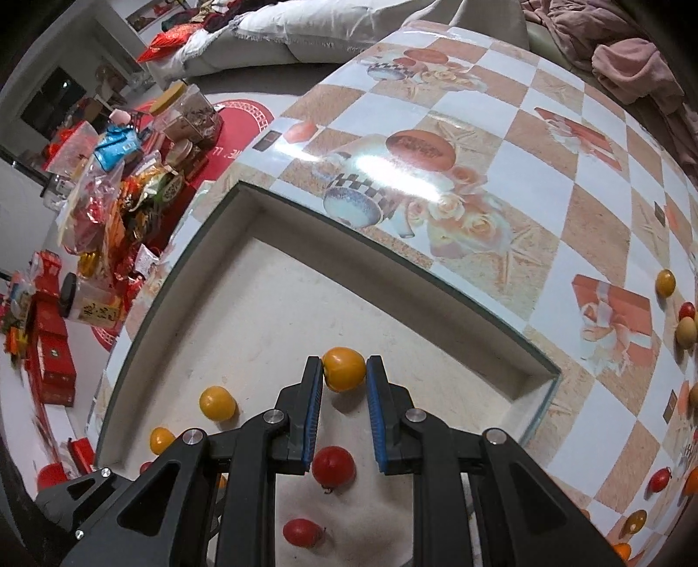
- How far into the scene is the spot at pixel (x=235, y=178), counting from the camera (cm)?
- Roughly 20.0 cm from the viewpoint.
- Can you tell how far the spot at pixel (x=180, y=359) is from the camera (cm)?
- Estimated at 16.4 cm.
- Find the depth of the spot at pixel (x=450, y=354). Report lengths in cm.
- Its depth is about 12.9 cm.
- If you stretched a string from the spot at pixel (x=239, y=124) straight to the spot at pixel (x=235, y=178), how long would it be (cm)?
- Around 49.3 cm.
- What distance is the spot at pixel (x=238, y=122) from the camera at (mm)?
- Approximately 532 mm.
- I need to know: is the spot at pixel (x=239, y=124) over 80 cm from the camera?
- nope
